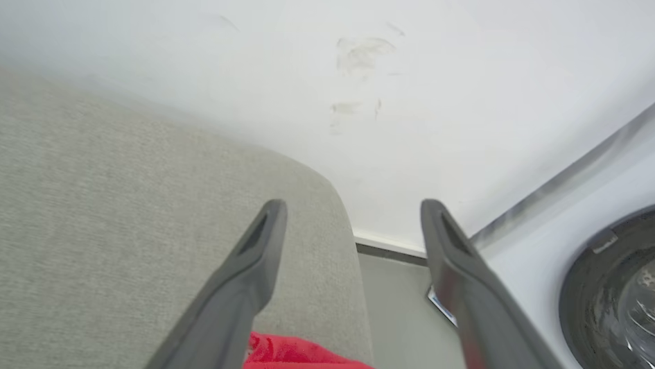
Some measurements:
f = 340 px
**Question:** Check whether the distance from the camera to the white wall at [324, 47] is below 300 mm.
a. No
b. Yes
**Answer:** a

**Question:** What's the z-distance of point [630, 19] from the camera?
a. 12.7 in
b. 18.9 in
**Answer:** b

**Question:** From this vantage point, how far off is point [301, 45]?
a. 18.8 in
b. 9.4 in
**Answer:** a

